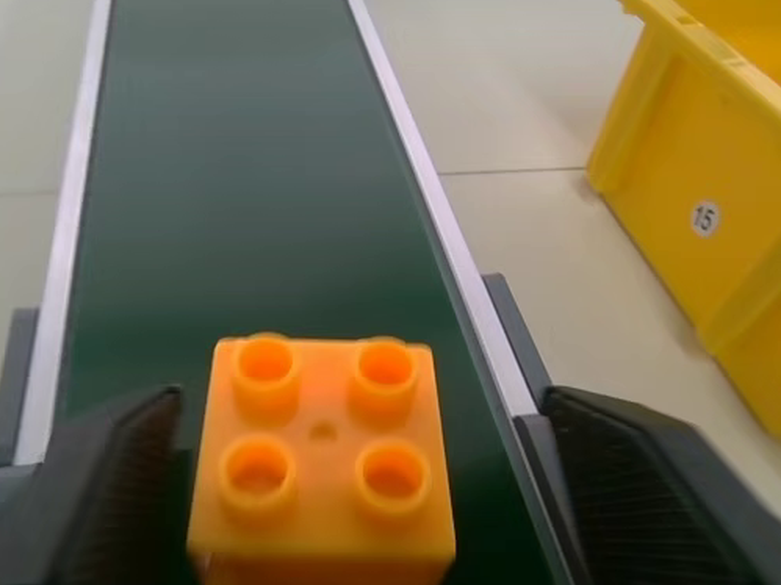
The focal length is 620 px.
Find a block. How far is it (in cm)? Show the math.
Position in the image: (324, 499)
Edge pixels: (199, 465), (446, 472)
Apparent size = √((446 - 199)² + (472 - 465)²) = 247 px
Actual size ≈ 3.0 cm
Distance from the camera = focal length × actual size / apparent size = 620 × 3.0 / 247 = 7.5 cm
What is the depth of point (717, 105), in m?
0.195
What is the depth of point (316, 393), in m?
0.084
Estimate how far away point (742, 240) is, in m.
0.194
